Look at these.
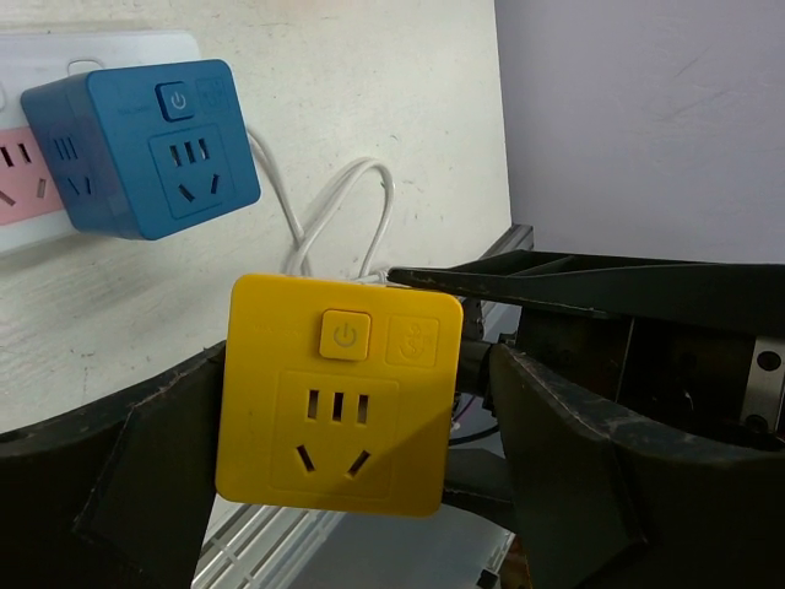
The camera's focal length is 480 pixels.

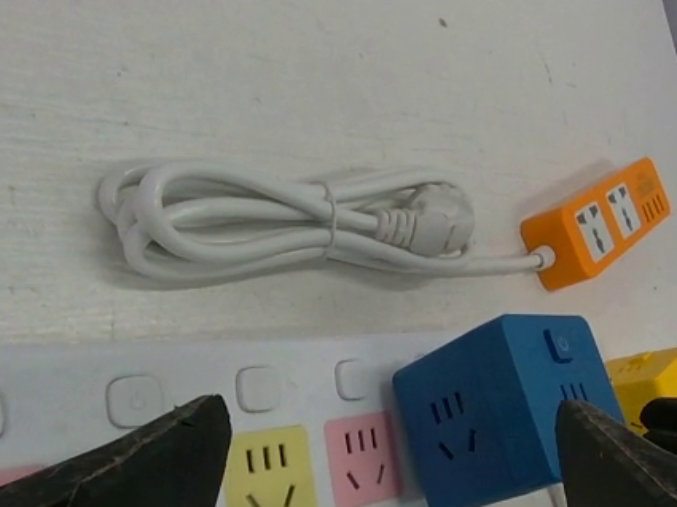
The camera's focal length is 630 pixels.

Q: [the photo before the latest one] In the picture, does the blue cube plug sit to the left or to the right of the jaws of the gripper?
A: Left
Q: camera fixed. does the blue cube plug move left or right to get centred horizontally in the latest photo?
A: Left
